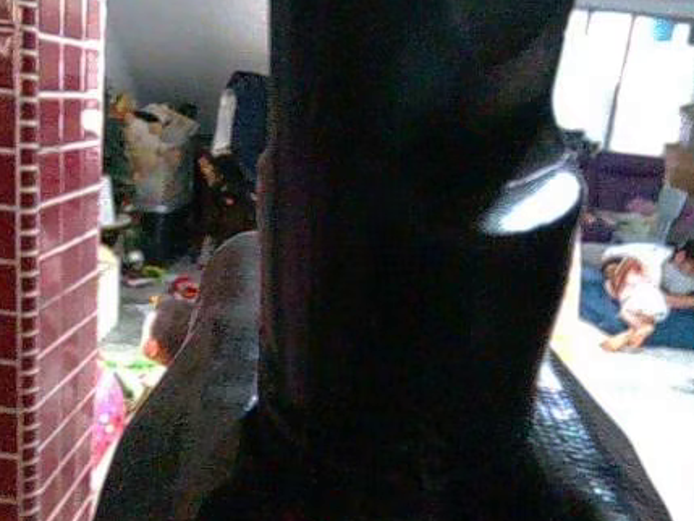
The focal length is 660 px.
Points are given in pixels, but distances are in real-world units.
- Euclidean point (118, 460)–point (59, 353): 66.5 centimetres
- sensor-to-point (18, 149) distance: 55.0 centimetres
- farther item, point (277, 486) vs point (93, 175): Point (93, 175)
